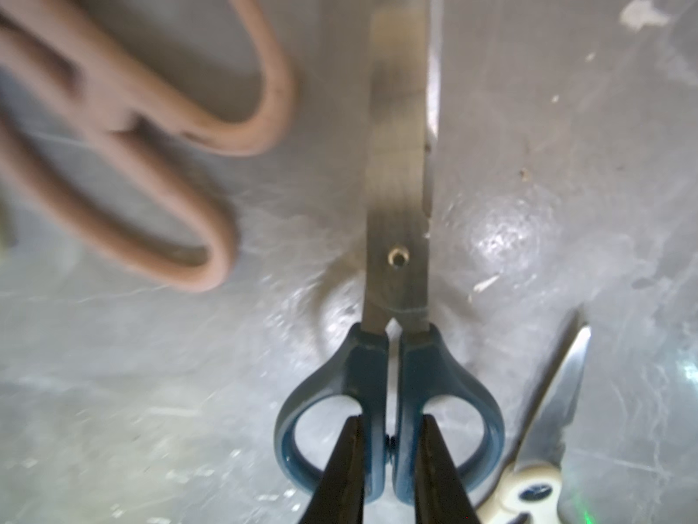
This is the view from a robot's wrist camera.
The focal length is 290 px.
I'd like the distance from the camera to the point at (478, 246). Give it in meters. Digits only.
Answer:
0.09
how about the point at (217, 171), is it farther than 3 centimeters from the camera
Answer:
Yes.
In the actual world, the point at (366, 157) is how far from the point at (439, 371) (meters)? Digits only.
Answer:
0.06
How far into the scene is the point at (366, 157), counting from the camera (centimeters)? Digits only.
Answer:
8
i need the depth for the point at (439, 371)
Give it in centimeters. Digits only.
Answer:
8
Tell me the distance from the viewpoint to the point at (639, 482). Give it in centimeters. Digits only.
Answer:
13
